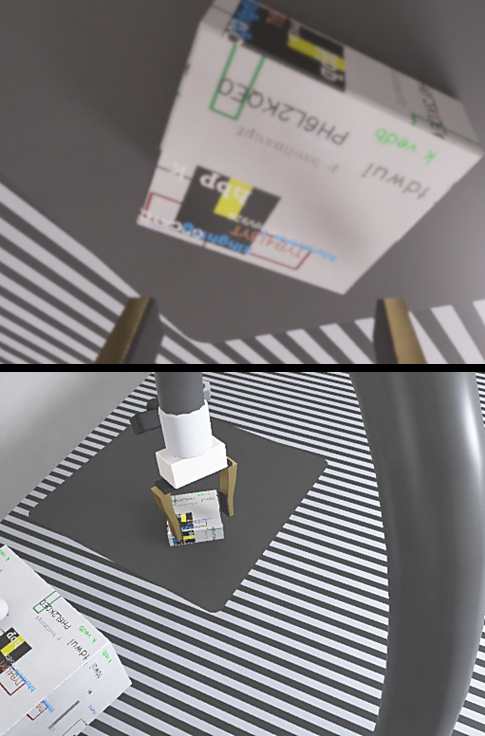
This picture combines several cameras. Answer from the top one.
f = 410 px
<question>I'd like to know how much farther the point at <84, 139> is than the box at <300, 148> from where the camera is.
[A] 44 millimetres
[B] 14 millimetres
[C] 25 millimetres
[D] 8 millimetres</question>
<answer>[A]</answer>
<question>how far the box at <300, 148> from the point at <101, 144>
[A] 50 millimetres
[B] 33 millimetres
[C] 75 millimetres</question>
<answer>[C]</answer>
<question>Could you work out the distance between the point at <84, 139> and the point at <172, 218>?
[A] 25 millimetres
[B] 45 millimetres</question>
<answer>[B]</answer>
<question>How far into the scene is the point at <150, 157>, counting from the camera?
[A] 238 millimetres
[B] 145 millimetres</question>
<answer>[B]</answer>
<question>is the point at <172, 218> nearer to camera compared to the point at <314, 323>
[A] Yes
[B] No</question>
<answer>[A]</answer>
<question>Let me know the depth of the point at <101, 144>.
[A] 144 millimetres
[B] 82 millimetres
[C] 47 millimetres</question>
<answer>[A]</answer>
<question>how far away is the point at <150, 157> from the point at <314, 323>
[A] 114 millimetres
[B] 59 millimetres</question>
<answer>[A]</answer>
